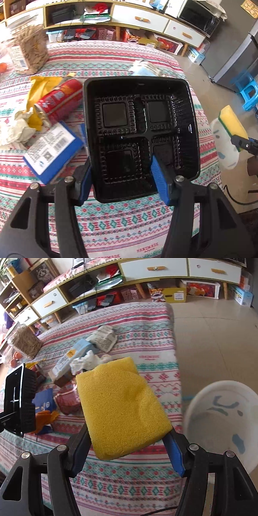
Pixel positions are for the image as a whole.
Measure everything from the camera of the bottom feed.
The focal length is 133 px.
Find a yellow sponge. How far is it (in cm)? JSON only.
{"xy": [123, 408], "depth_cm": 9.4}
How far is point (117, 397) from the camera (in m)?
0.097
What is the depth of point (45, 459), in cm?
6.3
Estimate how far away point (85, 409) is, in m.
0.093
